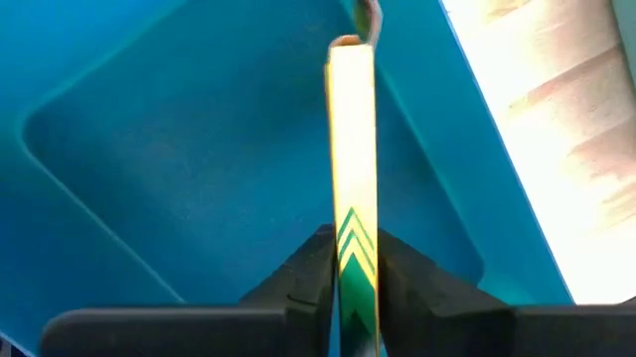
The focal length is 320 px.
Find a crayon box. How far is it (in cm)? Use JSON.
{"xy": [353, 169], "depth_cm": 7.5}
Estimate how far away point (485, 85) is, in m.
0.175
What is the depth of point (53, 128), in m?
0.155
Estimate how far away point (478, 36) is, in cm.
16.6
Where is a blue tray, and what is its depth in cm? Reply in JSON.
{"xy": [180, 169], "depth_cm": 16.9}
